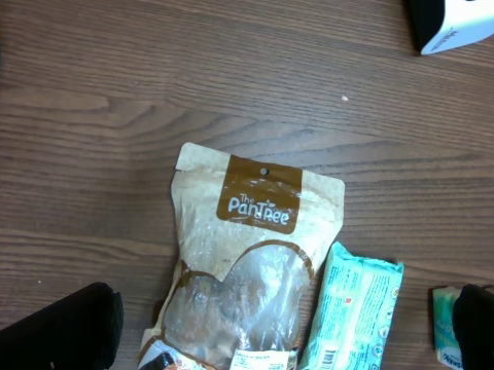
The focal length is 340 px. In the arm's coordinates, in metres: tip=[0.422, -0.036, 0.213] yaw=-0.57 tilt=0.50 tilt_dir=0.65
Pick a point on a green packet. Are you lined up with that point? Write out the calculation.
Green packet: pixel (361, 284)
Where the gripper would land: (234, 228)
Gap right in the image ≈ 0.116 m
Gap up in the image ≈ -0.053 m
Image right, in the arm's axes = (cos(yaw), sin(yaw)) = (cos(-0.57), sin(-0.57)) = (0.842, -0.540)
Image up, in the arm's axes = (-sin(yaw), cos(yaw)) = (0.540, 0.842)
Move = gap right × image right + gap up × image up = 0.116 × (0.842, -0.540) + (-0.053) × (0.540, 0.842) = (0.069, -0.107) m
Goal = tip + move = (0.422, -0.036) + (0.069, -0.107) = (0.491, -0.143) m
Distance to move = √(0.069² + (-0.107)²) = 0.127 m
Lined up (within 0.02 m)? 0.127 ≥ 0.02, so no
